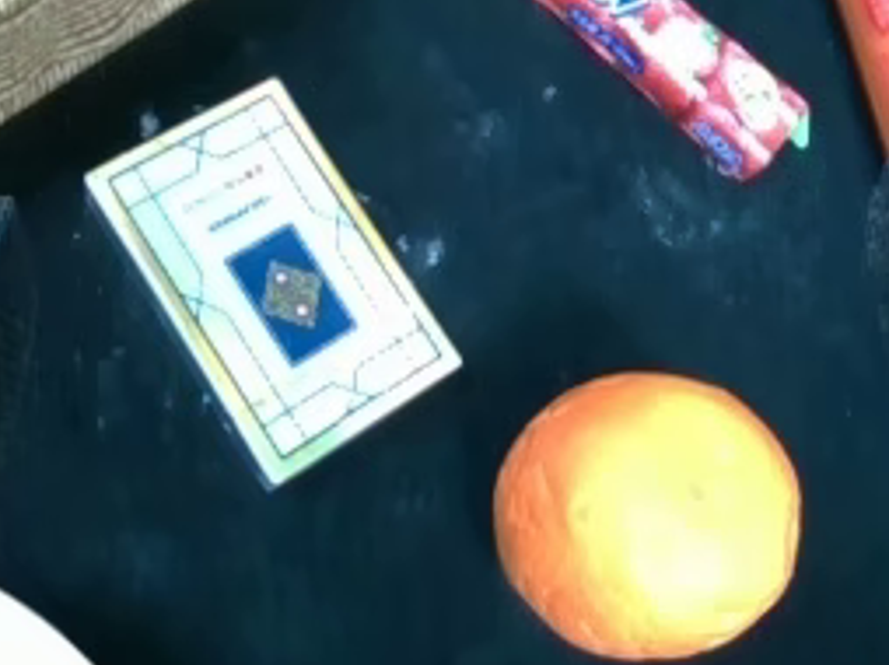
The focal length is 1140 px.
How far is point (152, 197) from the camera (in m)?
0.299
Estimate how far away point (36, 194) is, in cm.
30.9
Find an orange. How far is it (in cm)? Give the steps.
Position in the image: (645, 491)
Opposite edges: (495, 518), (799, 518)
Size in the image = 799 - 495 = 304 px
Real size ≈ 7.1 cm
Distance = focal length × real size / size in the image = 1140 × 7.1 / 304 = 26.6 cm
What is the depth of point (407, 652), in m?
0.296
